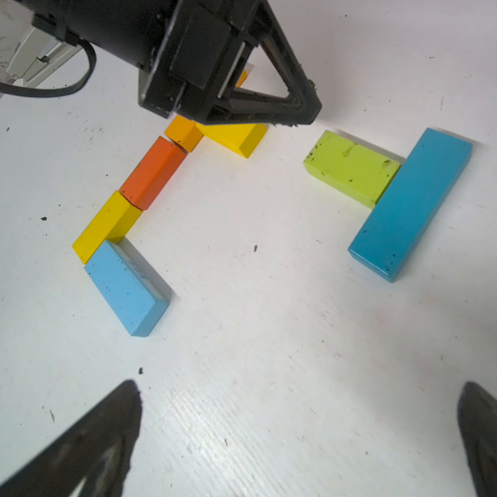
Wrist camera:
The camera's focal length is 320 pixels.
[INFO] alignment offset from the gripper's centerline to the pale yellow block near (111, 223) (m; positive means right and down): -0.16, 0.04
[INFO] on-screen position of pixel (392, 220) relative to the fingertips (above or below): above
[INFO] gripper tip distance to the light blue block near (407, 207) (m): 0.13
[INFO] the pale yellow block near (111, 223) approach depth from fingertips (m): 0.18
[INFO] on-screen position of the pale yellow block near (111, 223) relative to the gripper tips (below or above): above
